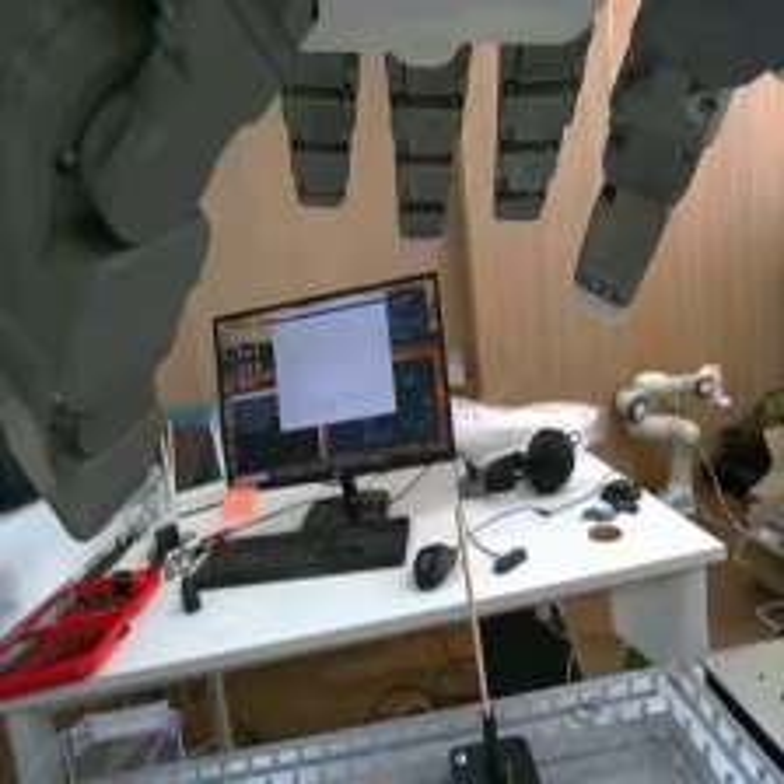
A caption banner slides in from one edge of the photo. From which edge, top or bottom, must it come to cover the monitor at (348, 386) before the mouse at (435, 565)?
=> top
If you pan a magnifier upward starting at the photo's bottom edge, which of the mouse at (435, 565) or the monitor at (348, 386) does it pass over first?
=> the mouse
